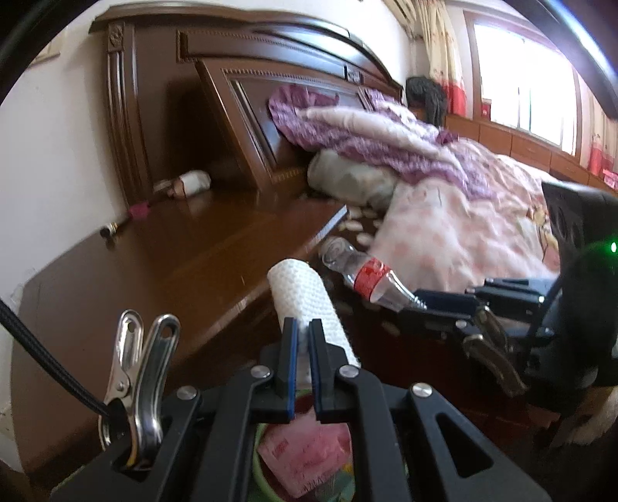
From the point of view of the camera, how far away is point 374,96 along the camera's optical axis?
2.871 feet

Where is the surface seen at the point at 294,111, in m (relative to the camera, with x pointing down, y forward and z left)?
(-0.345, 0.457, 0.013)

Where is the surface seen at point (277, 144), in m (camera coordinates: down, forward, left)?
(-0.239, 0.432, 0.044)

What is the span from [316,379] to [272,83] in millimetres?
577

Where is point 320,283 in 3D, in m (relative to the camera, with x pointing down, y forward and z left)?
(0.012, 0.145, -0.013)

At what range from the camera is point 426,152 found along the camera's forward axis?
0.363 meters

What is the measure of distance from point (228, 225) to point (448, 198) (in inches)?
12.54

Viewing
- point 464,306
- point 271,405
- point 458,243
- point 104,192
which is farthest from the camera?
point 104,192

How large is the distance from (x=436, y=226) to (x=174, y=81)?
1.819 ft

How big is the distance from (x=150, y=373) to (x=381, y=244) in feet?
0.878

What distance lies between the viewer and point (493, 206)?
0.304m

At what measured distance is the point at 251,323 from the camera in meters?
0.171

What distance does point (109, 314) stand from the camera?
155 millimetres

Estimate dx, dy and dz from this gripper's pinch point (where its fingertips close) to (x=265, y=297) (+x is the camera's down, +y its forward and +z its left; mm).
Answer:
(-8, 47, 26)

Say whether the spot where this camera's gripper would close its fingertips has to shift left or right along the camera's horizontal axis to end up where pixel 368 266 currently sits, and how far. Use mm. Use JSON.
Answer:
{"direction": "right", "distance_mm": 52}

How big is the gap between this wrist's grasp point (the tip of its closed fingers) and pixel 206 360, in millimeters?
71

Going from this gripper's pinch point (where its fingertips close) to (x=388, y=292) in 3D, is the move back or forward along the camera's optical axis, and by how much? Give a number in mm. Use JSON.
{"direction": "forward", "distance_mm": 33}

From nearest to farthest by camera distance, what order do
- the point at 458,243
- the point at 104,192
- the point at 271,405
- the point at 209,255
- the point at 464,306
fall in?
the point at 271,405
the point at 464,306
the point at 209,255
the point at 458,243
the point at 104,192

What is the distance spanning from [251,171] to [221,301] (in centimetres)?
28.9

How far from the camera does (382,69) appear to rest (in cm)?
107.1

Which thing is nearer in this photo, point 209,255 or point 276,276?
point 276,276

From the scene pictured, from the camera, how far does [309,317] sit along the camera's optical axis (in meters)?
0.125

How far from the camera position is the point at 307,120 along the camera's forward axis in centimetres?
45.6

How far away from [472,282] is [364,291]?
16.0 centimetres

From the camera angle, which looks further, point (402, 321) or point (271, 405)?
point (402, 321)

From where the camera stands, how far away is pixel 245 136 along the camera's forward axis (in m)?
0.376

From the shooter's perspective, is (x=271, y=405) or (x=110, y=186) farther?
(x=110, y=186)
